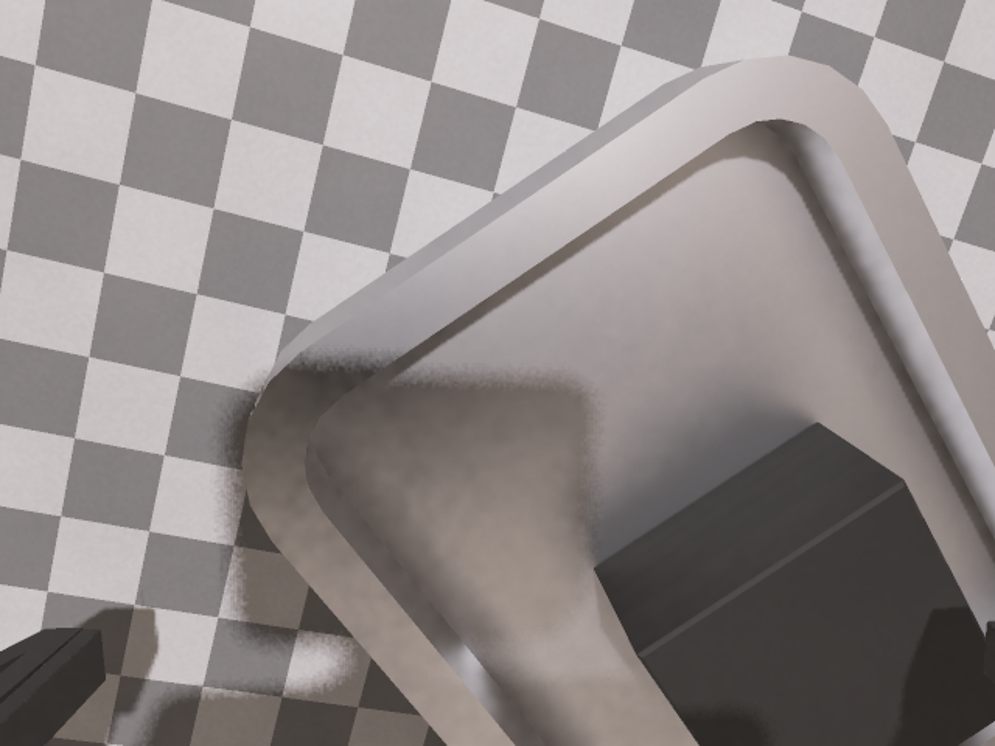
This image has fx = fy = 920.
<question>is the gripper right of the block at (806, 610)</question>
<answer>no</answer>
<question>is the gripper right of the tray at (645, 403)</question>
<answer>no</answer>
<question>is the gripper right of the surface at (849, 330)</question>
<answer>no</answer>
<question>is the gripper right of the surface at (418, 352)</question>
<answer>yes</answer>
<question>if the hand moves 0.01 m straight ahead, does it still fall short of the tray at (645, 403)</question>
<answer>yes</answer>
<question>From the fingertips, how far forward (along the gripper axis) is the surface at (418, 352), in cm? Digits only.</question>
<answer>2.2</answer>
